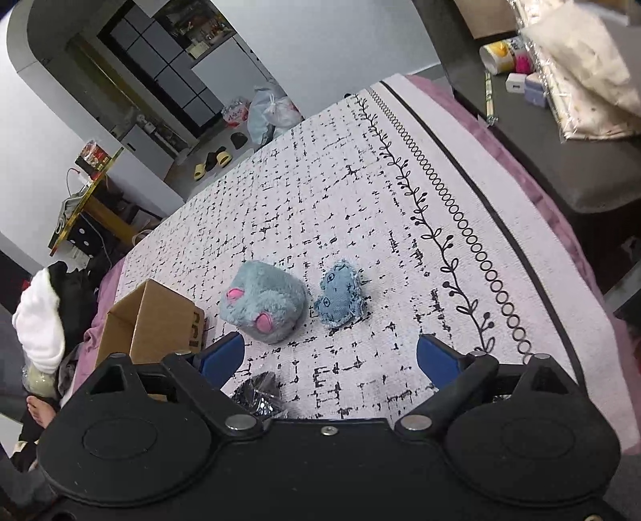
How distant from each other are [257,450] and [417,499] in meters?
0.031

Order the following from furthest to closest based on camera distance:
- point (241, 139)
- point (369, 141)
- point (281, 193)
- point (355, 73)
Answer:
point (241, 139), point (355, 73), point (281, 193), point (369, 141)

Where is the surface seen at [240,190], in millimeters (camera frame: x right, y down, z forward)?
(-180, -148, 576)

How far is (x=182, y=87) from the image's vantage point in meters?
2.626

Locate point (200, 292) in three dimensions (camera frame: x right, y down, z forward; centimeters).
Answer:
(-20.7, 4.7, 44.9)

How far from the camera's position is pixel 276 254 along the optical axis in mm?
396

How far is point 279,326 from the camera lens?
0.281 meters

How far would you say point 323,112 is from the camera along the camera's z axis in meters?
0.570

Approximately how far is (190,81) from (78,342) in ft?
9.922

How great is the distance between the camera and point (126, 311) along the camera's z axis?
372 millimetres

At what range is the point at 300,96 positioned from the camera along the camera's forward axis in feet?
4.549

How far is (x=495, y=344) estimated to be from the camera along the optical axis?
0.189m

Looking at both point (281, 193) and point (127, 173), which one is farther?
point (127, 173)

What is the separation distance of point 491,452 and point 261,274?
0.278 meters

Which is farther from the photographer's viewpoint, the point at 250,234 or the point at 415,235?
the point at 250,234

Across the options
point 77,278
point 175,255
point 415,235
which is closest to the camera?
point 415,235

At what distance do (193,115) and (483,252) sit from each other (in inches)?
143.40

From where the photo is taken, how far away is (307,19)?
105.0 centimetres

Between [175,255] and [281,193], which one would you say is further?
[175,255]

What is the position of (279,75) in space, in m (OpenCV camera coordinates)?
(-0.249, -0.951, 1.278)

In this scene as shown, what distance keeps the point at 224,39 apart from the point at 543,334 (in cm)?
290.4

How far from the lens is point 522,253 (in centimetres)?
20.8

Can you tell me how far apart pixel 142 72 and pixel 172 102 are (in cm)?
56.8
